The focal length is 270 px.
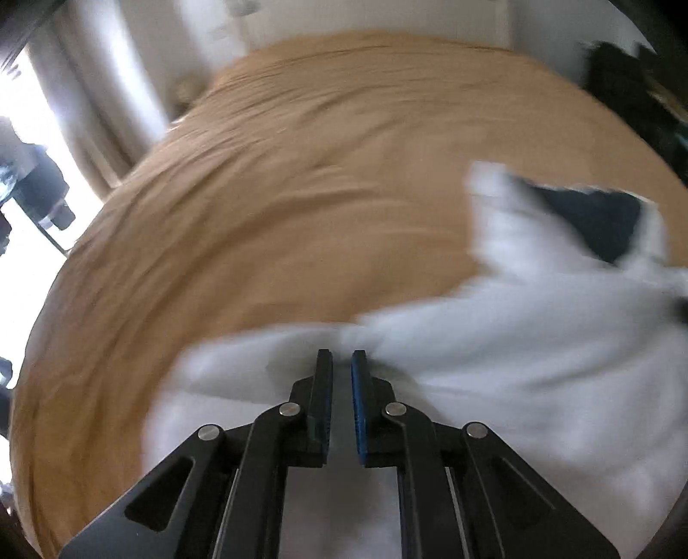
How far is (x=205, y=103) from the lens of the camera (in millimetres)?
709

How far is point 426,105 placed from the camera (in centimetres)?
36.1

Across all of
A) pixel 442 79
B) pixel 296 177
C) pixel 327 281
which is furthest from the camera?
pixel 442 79

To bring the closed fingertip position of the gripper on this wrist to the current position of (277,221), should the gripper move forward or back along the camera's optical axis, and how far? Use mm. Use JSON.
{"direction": "forward", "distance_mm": 99}

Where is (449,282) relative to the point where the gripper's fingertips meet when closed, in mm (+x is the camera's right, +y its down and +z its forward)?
(66, -38, 22)

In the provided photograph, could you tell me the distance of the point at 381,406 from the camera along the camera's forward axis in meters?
0.08

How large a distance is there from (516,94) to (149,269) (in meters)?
0.79

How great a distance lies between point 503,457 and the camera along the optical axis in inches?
2.05

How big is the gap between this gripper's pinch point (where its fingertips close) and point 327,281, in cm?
6.0

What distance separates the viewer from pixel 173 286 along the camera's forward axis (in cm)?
21.3

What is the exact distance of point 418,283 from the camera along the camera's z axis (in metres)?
0.16

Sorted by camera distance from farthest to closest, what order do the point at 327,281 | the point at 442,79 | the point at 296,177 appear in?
1. the point at 442,79
2. the point at 296,177
3. the point at 327,281

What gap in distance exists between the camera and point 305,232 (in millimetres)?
211

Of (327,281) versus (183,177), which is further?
(183,177)

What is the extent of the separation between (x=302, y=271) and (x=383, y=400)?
0.386ft

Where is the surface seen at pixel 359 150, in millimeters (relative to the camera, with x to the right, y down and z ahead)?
(23, -164, 286)

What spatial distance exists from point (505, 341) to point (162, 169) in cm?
59.0

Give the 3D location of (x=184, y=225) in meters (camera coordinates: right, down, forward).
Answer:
(-0.185, -0.074, 0.269)

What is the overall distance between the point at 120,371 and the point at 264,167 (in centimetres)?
28.9

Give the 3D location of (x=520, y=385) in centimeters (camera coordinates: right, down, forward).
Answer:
(9.6, 5.2, 11.0)

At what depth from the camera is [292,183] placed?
0.27 meters

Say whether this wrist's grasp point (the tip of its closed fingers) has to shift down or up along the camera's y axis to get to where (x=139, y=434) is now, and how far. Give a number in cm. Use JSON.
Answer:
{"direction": "down", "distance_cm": 8.3}

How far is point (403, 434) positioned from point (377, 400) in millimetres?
21

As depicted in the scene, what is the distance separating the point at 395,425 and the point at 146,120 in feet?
6.24

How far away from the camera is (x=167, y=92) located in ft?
3.30

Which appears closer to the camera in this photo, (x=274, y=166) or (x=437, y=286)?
(x=437, y=286)

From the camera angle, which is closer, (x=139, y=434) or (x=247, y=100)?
(x=139, y=434)
